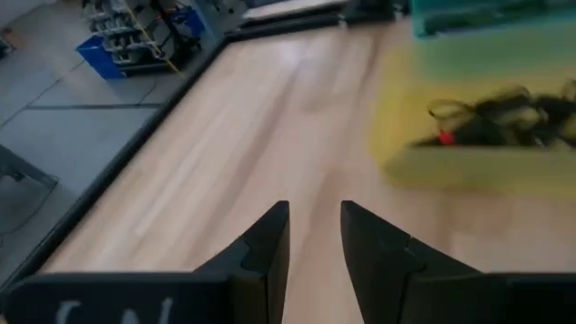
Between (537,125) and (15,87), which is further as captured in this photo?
(15,87)

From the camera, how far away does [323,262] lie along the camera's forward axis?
0.293m

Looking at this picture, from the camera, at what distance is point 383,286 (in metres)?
0.068

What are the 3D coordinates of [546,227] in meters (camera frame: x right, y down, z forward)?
(0.220, 0.055, 0.246)

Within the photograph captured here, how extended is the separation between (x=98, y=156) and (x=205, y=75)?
7.761 ft

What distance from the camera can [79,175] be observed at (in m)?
2.439

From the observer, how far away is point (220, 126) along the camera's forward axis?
52.1 centimetres

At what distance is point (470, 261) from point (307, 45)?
0.504 meters

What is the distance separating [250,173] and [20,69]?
6.706 meters

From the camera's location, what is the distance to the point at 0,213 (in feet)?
7.958

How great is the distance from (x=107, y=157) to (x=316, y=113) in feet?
8.377

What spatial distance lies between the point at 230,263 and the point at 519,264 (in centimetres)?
27.2

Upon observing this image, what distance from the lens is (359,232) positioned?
80 mm

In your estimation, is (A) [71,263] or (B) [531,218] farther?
(A) [71,263]

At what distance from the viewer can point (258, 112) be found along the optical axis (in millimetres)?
509

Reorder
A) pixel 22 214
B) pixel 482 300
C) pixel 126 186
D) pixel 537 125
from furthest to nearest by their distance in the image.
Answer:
1. pixel 22 214
2. pixel 126 186
3. pixel 537 125
4. pixel 482 300

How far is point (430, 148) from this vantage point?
268 millimetres

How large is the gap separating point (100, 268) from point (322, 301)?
313 mm

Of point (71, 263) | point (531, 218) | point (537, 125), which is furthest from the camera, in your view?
point (71, 263)

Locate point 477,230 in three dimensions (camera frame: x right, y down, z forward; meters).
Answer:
(0.172, 0.062, 0.263)

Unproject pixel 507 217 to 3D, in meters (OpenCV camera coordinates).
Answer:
(0.198, 0.050, 0.262)

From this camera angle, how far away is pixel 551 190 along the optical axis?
25.1cm

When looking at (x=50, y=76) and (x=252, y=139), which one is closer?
(x=252, y=139)
